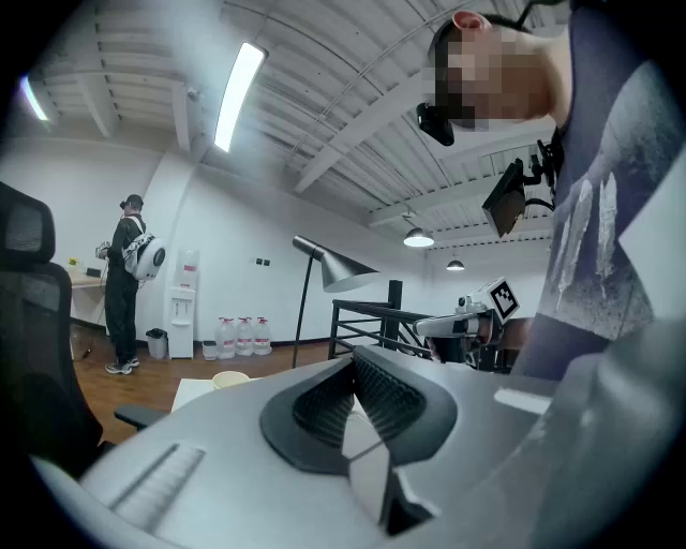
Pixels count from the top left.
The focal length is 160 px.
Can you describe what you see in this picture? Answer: It's a fisheye view of a bright indoor workspace, with a gripper in front, a person leaning in close on the right, a desk lamp in the middle and another person standing by the wall on the left.
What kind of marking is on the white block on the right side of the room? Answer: It has a black and white square marker pattern, like a printed tracking tag.
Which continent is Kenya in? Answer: Africa
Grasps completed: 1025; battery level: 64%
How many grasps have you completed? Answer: I have completed 1025 grasps.
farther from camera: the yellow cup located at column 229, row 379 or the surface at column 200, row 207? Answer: The surface at column 200, row 207, I'd say.
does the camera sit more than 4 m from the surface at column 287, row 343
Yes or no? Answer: no
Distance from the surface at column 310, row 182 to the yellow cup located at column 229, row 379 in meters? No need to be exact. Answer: Roughly 2.6 m in a straight line.
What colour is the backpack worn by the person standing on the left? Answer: The backpack is mostly white.
